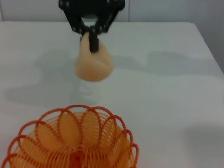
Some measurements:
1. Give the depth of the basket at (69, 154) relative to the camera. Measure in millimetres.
About 357 millimetres.
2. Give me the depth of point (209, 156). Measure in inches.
About 14.9 inches.
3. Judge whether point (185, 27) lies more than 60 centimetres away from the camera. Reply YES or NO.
YES.
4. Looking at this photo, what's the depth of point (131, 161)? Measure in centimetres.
About 31.5 centimetres.
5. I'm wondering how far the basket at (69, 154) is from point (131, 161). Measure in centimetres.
About 8.2 centimetres.
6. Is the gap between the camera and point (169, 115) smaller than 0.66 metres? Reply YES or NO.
YES.
